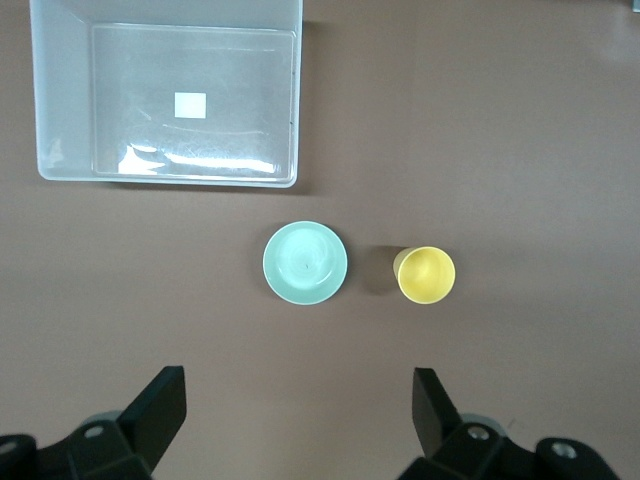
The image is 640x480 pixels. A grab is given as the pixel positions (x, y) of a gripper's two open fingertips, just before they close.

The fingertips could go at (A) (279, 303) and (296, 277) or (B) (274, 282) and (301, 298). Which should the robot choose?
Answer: A

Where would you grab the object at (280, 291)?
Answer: [[328, 265], [352, 269]]

